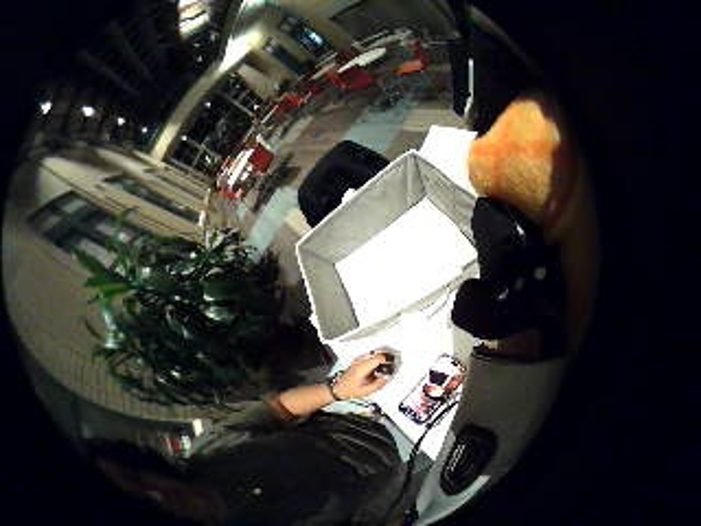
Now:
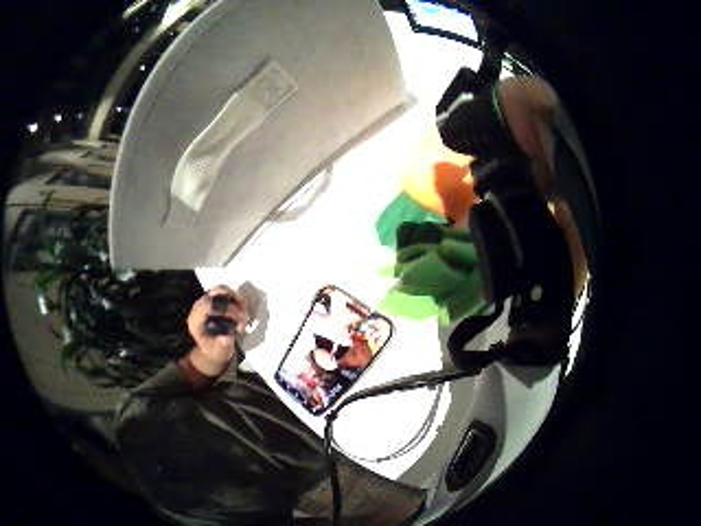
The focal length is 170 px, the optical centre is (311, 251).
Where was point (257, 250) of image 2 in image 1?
[397, 329]
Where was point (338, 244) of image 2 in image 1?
[449, 332]
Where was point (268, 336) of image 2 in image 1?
[395, 379]
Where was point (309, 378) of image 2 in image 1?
[423, 399]
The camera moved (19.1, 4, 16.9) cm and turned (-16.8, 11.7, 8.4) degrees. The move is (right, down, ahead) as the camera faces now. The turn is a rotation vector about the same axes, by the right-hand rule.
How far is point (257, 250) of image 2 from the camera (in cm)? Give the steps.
Match in image 1: (397, 329)
Lens distortion: too large to triangulate
Depth by eye ≈ 20.5 cm
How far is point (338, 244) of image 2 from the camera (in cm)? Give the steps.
Match in image 1: (449, 332)
Lens distortion: too large to triangulate
Depth by eye ≈ 15.0 cm
